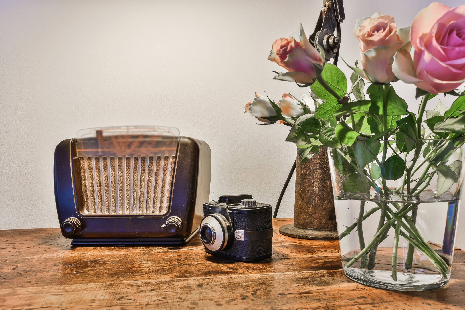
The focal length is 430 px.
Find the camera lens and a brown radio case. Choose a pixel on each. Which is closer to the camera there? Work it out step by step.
Camera lens: at (216, 233), depth ~ 60.2 cm
Brown radio case: at (126, 219), depth ~ 70.6 cm
Comparison: 60.2 < 70.6
Closer: camera lens
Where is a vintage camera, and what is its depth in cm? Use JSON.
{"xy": [237, 228], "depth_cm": 60.3}
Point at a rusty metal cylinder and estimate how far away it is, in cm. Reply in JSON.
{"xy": [313, 201], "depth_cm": 75.2}
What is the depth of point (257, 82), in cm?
104.3
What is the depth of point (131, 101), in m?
0.996
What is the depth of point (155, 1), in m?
1.005
